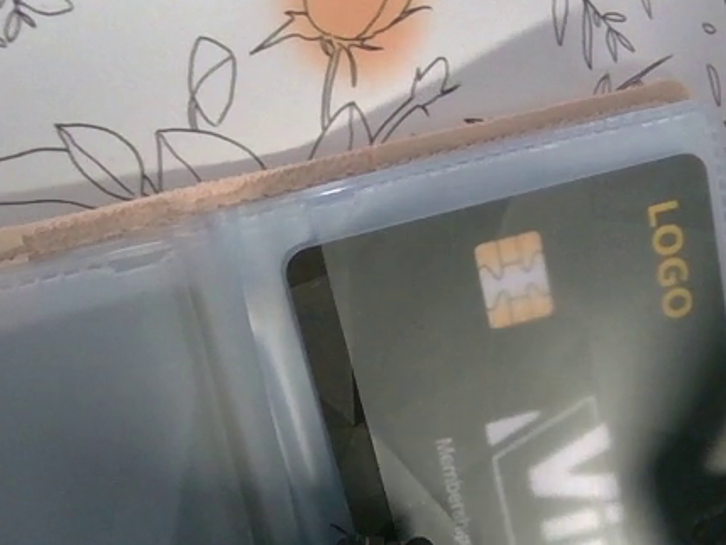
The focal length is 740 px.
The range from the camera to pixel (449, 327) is 0.094 m.
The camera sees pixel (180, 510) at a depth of 0.083 m.
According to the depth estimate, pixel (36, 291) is 0.077 m from the camera.
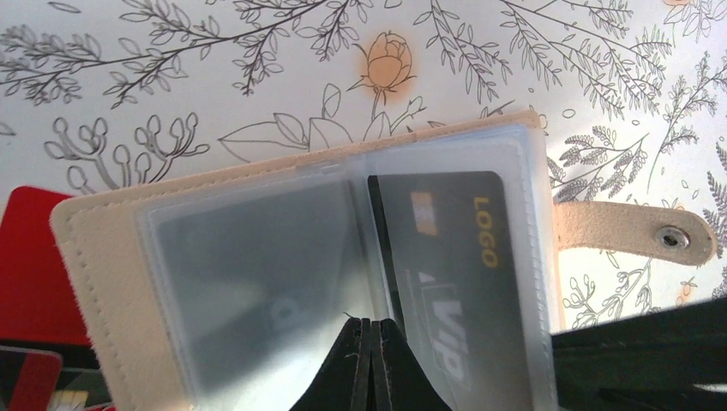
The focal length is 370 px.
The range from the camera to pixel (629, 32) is 0.172 m.
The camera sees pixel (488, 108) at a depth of 0.141 m.
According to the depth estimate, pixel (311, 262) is 0.110 m from the camera.
